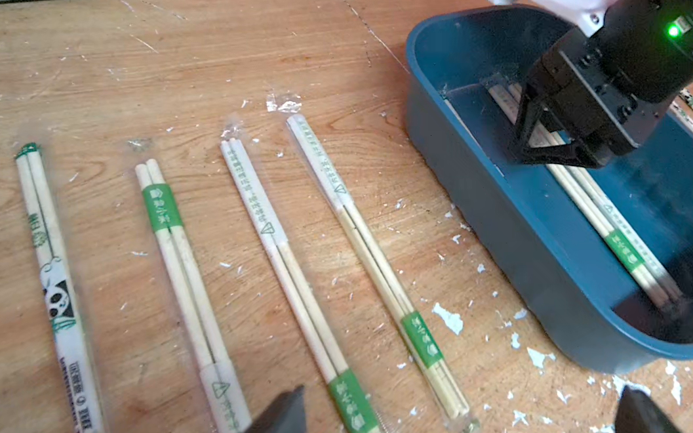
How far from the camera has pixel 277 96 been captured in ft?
1.043

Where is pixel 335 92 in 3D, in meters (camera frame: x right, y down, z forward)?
(-0.006, -0.086, 0.327)

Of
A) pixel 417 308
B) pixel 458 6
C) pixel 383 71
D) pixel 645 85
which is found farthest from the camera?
pixel 458 6

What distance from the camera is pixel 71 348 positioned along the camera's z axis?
225mm

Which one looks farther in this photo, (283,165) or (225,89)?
(225,89)

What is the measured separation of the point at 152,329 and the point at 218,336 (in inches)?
1.12

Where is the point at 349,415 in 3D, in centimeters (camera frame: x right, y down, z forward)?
(0.4, 8.2, 21.4)

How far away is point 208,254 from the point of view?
0.255m

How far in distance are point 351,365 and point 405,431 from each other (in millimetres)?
38

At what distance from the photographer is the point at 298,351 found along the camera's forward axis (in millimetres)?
232

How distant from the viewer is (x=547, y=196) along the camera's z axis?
0.294 meters

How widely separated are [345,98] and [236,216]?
0.374 feet

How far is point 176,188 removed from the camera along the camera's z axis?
0.899 ft

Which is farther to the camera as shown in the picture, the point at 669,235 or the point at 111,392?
the point at 669,235

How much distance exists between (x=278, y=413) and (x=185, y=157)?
0.216m

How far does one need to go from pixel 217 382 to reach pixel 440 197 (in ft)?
0.507

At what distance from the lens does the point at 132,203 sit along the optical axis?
267 millimetres

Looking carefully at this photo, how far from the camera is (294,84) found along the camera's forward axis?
12.86 inches

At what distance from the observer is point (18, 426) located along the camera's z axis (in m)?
0.213

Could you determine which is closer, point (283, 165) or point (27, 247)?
point (27, 247)

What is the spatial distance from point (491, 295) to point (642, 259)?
0.110 meters

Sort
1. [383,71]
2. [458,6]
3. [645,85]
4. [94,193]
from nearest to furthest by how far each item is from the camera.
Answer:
[645,85] < [94,193] < [383,71] < [458,6]

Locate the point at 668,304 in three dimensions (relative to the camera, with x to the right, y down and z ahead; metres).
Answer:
(0.206, 0.055, 0.251)
